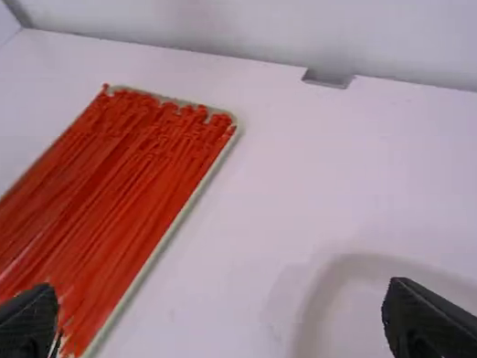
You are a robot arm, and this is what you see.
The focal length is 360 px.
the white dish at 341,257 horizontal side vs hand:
right
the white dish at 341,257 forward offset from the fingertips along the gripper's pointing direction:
20 cm
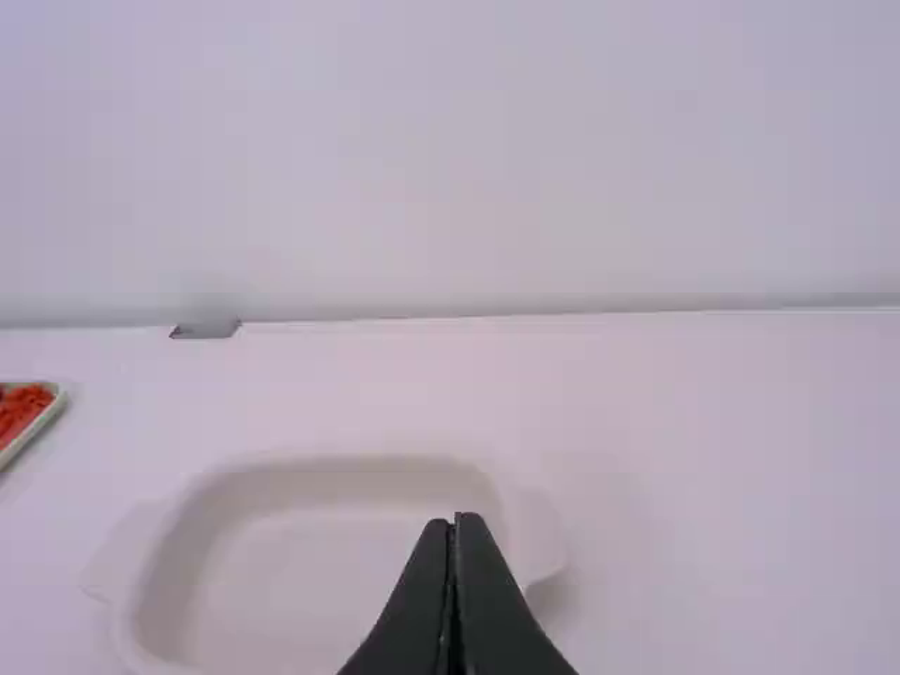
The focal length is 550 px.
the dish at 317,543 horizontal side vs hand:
left
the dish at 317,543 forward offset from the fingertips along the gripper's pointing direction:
17 cm
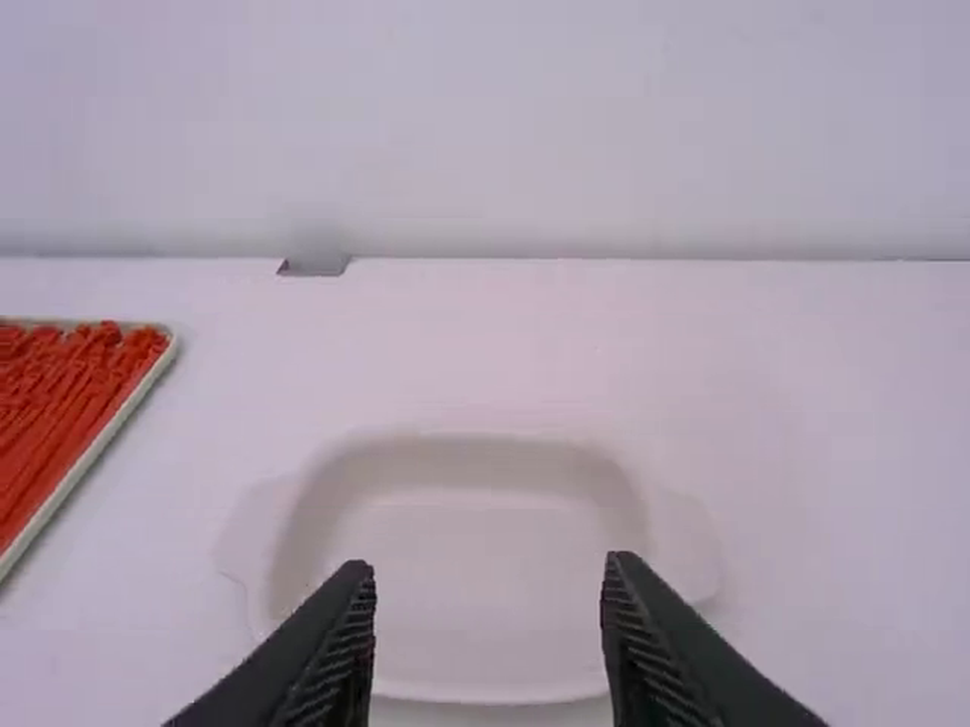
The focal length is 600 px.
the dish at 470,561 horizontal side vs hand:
left
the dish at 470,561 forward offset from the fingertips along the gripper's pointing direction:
17 cm
